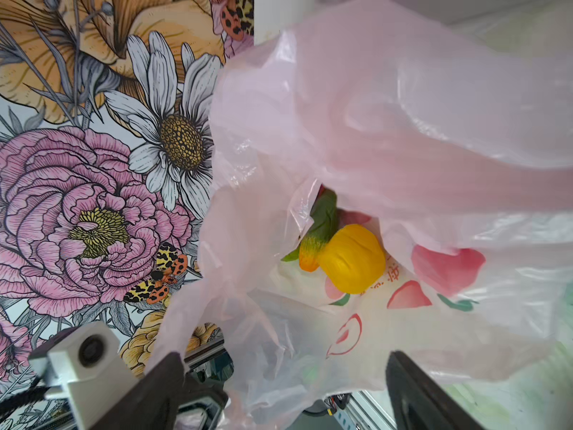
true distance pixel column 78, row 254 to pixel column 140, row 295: 15.2 centimeters.
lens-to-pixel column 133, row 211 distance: 47.9 centimeters.
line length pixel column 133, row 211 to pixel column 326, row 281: 39.6 centimeters.
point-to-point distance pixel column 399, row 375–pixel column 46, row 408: 78.8 centimeters.
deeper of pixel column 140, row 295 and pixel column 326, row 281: Pixel column 140, row 295.
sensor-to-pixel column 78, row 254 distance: 44.7 centimeters.
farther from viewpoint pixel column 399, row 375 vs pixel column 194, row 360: Pixel column 194, row 360.
